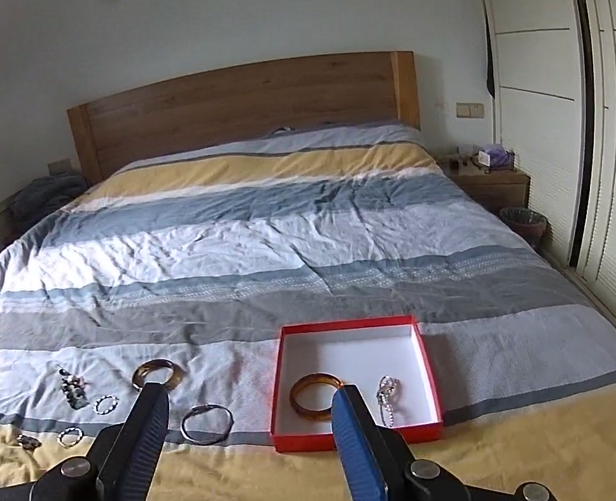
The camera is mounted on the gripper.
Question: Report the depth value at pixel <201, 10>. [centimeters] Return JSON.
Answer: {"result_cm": 170}

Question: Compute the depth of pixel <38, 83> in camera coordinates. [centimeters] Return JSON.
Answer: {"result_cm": 173}

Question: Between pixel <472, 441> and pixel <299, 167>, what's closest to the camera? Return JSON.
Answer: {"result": "pixel <472, 441>"}

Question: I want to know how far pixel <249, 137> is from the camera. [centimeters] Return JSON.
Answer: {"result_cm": 194}

